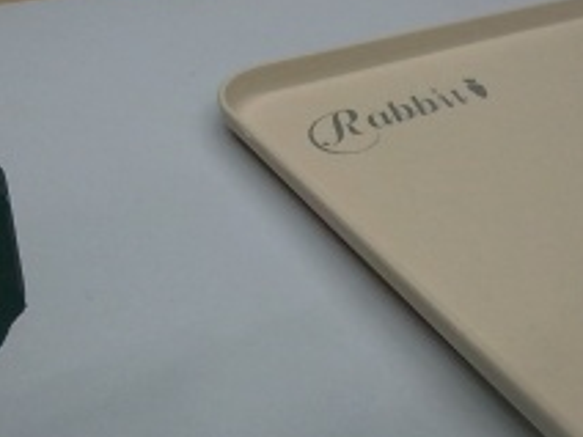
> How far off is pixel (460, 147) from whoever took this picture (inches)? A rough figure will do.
10 inches
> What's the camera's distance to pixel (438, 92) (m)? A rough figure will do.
0.28 meters
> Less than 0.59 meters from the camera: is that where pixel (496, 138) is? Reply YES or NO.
YES
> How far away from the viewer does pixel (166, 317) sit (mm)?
166 millimeters
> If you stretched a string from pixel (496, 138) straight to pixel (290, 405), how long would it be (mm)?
155 millimeters
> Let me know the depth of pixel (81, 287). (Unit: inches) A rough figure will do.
7 inches
